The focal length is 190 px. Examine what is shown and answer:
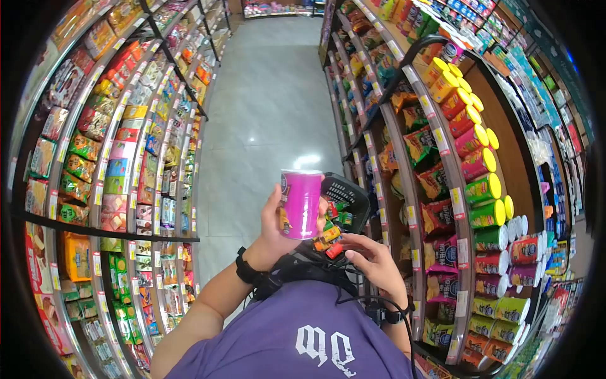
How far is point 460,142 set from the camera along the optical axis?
0.46 meters

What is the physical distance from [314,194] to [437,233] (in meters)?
0.64

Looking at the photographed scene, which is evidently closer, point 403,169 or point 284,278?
point 284,278

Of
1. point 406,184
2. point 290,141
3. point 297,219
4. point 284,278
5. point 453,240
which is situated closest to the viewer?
point 297,219

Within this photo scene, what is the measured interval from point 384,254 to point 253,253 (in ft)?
0.83

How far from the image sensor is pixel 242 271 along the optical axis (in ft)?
1.16

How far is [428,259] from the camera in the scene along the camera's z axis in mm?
621

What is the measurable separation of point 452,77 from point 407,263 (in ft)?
3.04

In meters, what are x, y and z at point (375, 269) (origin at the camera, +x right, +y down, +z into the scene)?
(0.138, 0.153, 0.331)

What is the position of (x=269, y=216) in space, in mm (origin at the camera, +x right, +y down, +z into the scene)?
(-58, 45, 325)

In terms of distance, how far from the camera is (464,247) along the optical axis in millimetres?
424

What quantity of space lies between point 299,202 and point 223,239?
1.32 meters

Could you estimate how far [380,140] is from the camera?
1097mm

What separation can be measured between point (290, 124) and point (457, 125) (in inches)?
62.66

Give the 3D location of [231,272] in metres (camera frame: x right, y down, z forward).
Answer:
(-0.151, 0.171, 0.356)

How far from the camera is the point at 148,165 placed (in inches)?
35.45

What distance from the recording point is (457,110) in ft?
1.48

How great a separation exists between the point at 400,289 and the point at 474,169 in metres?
0.42

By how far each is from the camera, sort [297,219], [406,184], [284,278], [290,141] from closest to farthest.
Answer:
[297,219]
[284,278]
[406,184]
[290,141]

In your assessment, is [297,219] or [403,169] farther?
[403,169]

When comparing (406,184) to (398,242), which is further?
(398,242)

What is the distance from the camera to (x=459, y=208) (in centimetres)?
45.7

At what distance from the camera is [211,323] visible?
0.844ft
